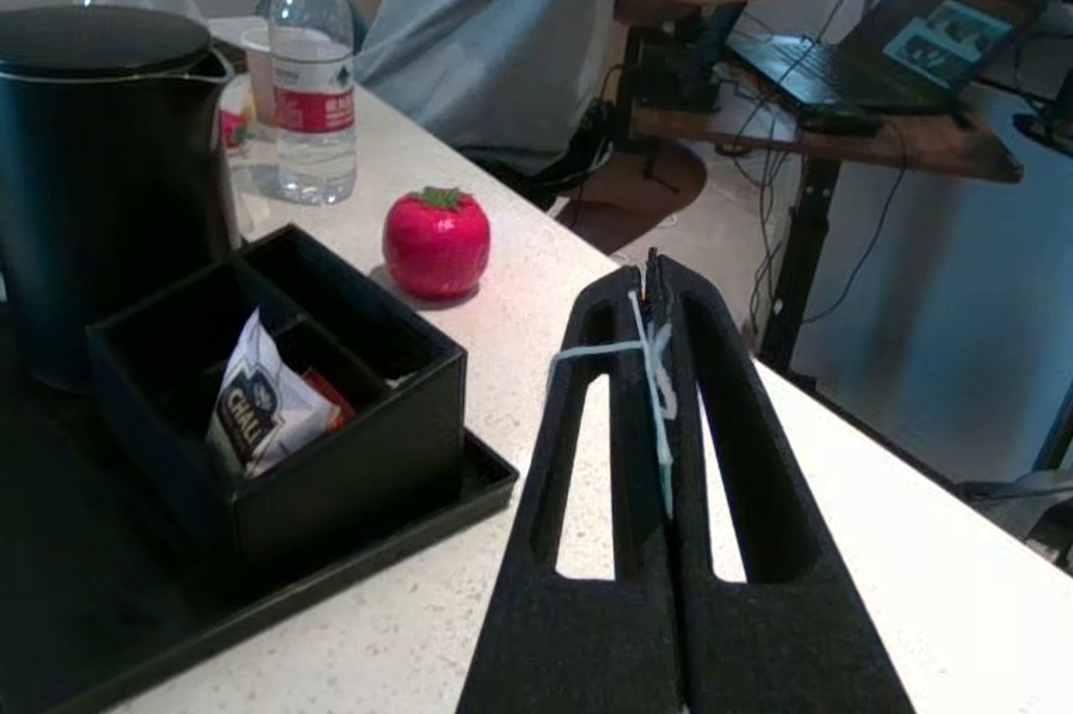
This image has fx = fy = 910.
<question>What depth does the camera see the black tray at pixel [90, 600] at? Use a full sentence.</question>
<answer>As far as I can tell, the black tray at pixel [90, 600] is 386 millimetres from the camera.</answer>
<question>how wide is the black box, more than 60 millimetres? True or false?</question>
<answer>True</answer>
<question>distance camera the black box
Use a full sentence.</question>
<answer>The camera is separated from the black box by 408 millimetres.</answer>
